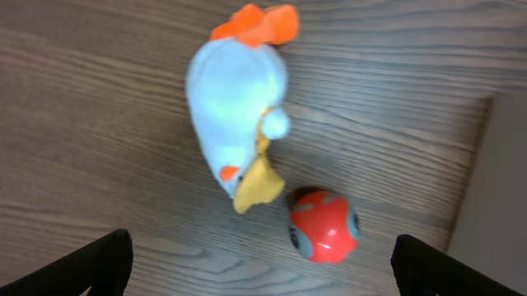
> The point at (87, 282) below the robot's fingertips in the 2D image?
yes
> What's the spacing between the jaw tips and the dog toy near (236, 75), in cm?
11.2
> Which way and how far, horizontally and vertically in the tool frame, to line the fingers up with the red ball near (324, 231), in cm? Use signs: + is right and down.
4.5, 7.1
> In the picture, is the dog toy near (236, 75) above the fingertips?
yes
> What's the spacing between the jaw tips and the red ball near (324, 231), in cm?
11.7
